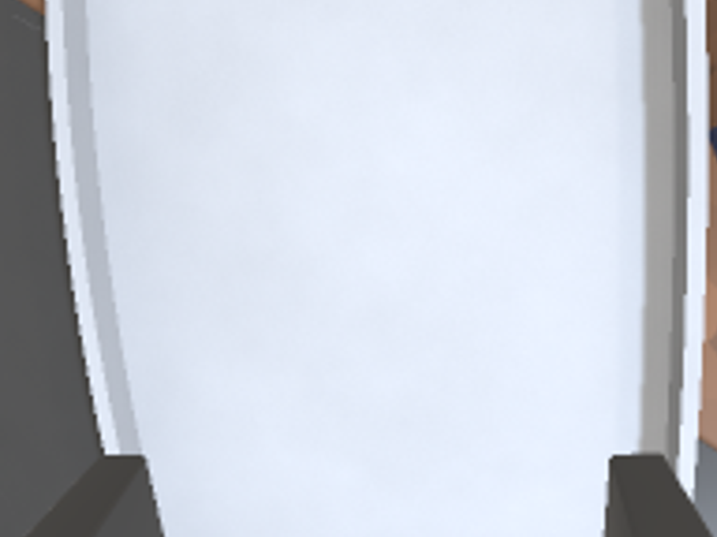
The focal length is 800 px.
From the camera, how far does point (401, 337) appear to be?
21.1cm

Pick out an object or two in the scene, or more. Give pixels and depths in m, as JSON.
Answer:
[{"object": "tray", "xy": [386, 210], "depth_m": 0.204}]

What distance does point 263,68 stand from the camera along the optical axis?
7.89 inches

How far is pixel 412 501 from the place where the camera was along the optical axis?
22.2cm

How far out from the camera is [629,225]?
0.20 metres

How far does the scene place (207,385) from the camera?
22.2 cm

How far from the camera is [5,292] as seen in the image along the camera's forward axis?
0.748 ft

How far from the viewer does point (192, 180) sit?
0.687ft

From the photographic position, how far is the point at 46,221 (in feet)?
0.72
